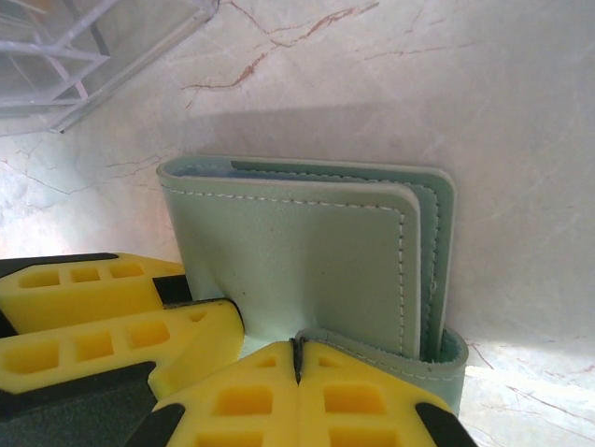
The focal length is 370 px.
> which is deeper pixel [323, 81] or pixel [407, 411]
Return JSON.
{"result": "pixel [323, 81]"}
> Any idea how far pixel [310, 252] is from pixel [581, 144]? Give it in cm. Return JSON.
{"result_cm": 5.5}
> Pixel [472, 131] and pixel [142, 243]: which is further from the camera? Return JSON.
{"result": "pixel [142, 243]"}
